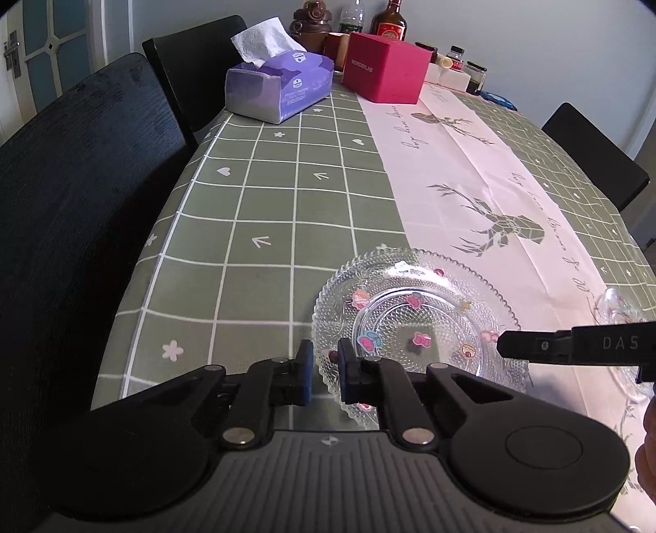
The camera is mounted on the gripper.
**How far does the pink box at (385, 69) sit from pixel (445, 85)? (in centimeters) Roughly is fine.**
40 centimeters.

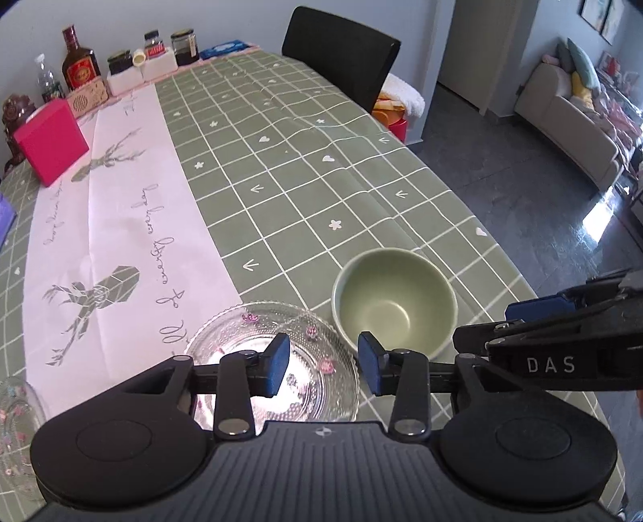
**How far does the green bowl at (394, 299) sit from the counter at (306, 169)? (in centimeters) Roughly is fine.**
20 centimeters.

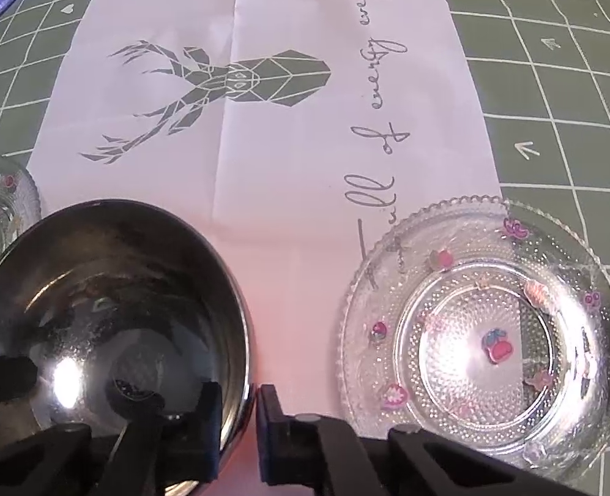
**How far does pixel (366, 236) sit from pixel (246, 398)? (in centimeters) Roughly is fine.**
12 centimeters.

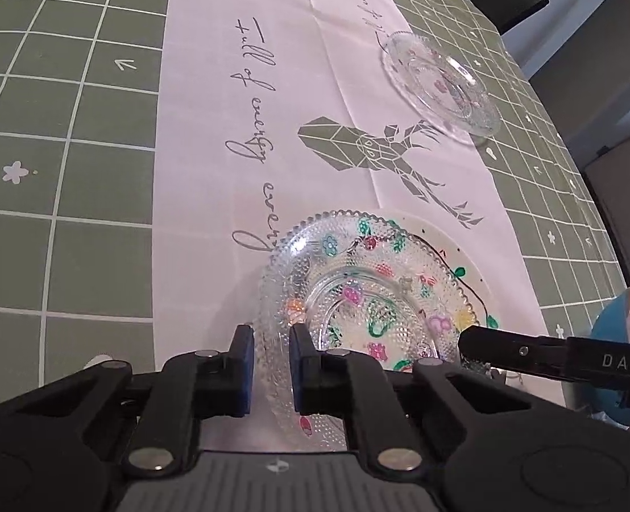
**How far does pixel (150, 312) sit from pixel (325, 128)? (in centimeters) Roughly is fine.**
18 centimeters.

